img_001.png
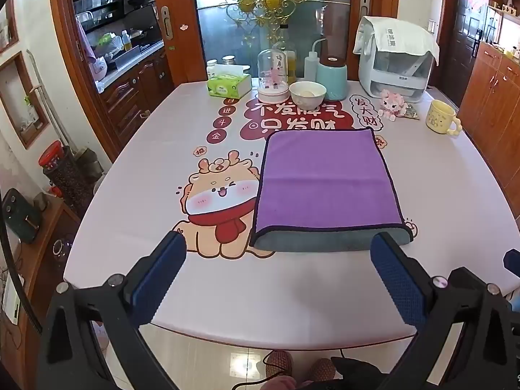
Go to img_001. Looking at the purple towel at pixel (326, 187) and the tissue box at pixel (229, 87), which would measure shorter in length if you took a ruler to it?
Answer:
The tissue box.
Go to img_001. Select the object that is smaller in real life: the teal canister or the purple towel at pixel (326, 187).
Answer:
The teal canister.
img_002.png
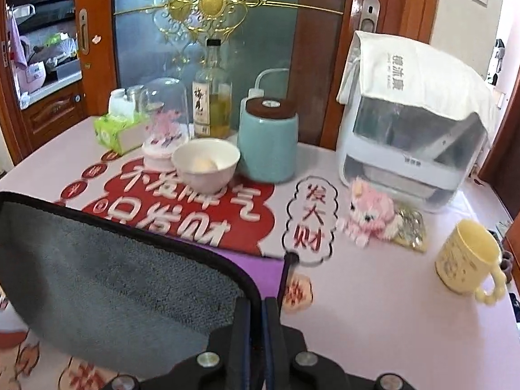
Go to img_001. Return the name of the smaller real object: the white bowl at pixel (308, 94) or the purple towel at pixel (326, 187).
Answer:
The white bowl.
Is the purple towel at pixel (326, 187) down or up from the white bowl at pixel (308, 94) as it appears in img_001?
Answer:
Down.
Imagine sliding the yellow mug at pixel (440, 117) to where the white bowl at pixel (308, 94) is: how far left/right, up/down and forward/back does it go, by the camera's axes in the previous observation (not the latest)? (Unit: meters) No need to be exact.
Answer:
Left by 0.42 m, up by 0.07 m, forward by 0.12 m.
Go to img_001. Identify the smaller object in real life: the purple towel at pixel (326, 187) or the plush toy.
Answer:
The plush toy.
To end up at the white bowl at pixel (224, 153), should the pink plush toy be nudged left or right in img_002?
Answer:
Left.
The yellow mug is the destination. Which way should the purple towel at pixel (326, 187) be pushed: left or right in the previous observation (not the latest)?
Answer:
Right.
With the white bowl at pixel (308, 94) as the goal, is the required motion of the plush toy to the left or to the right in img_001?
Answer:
Left.
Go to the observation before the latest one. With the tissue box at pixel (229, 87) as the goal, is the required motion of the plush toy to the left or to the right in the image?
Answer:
Left.
